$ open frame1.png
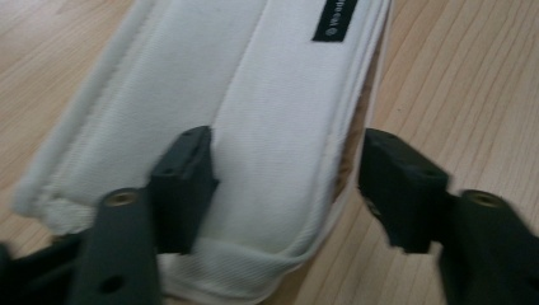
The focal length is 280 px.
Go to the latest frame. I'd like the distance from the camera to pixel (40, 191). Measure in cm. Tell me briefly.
Pixel (40, 191) lies at roughly 10.2 cm from the camera.
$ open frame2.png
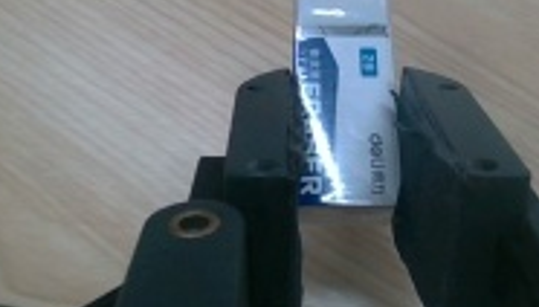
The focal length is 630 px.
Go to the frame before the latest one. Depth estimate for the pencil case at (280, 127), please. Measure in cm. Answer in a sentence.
The distance from the camera to the pencil case at (280, 127) comes out to 11.7 cm.
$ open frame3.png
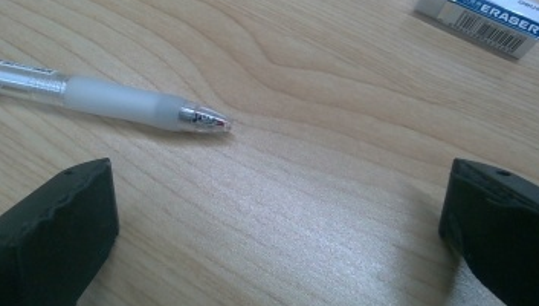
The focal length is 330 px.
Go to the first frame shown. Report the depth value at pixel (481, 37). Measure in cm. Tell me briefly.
Looking through the camera, pixel (481, 37) is about 16.1 cm away.
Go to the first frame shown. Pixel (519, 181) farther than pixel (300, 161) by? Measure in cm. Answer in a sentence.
Measured from the camera, pixel (519, 181) sits behind pixel (300, 161) by 2.6 cm.
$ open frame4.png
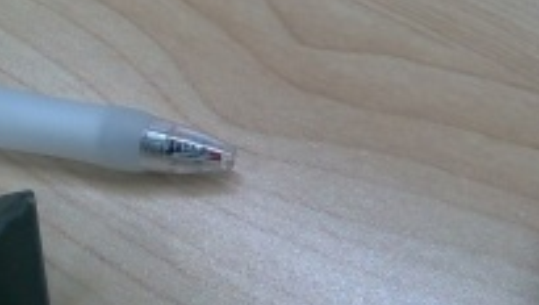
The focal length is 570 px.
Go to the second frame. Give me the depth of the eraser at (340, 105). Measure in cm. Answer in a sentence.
By my estimate, the eraser at (340, 105) is 9.6 cm from the camera.
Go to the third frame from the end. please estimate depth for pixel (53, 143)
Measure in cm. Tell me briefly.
By my estimate, pixel (53, 143) is 14.3 cm from the camera.
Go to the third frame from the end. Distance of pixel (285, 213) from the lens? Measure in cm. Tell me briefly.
The distance from the camera to pixel (285, 213) is 7.5 cm.
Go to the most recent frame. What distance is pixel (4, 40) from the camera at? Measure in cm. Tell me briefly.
The scene depth at pixel (4, 40) is 12.5 cm.
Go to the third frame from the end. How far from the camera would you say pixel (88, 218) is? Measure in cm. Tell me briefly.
In camera coordinates, pixel (88, 218) has a depth of 13.6 cm.
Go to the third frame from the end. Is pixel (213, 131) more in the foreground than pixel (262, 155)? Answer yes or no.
No.
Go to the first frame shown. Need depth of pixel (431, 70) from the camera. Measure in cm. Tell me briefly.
Pixel (431, 70) lies at roughly 15.1 cm from the camera.
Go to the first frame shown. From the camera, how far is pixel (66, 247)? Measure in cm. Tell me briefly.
The distance from the camera to pixel (66, 247) is 6.1 cm.
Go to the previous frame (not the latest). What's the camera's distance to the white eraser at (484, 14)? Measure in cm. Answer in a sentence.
Relative to the camera, the white eraser at (484, 14) sits at a depth of 12.5 cm.
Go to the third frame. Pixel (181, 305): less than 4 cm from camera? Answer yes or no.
No.
